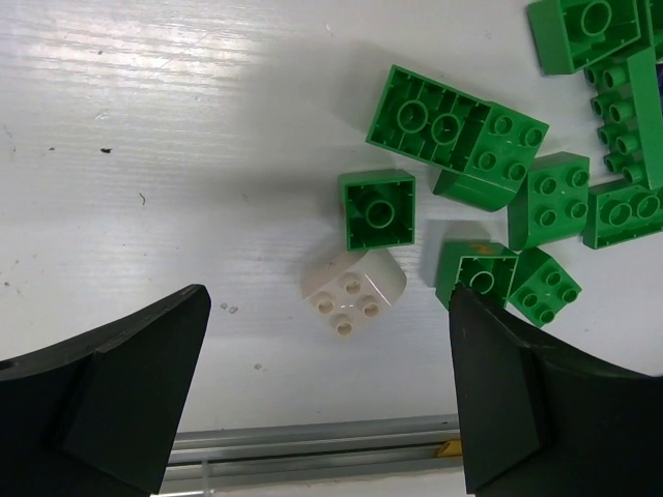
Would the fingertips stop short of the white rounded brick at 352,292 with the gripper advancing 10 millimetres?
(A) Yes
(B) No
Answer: A
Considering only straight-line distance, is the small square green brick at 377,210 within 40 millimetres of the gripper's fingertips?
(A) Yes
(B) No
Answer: B
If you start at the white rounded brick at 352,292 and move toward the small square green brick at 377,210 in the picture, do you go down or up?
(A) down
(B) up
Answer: B
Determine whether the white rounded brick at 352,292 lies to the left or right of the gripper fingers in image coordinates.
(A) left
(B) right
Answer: B
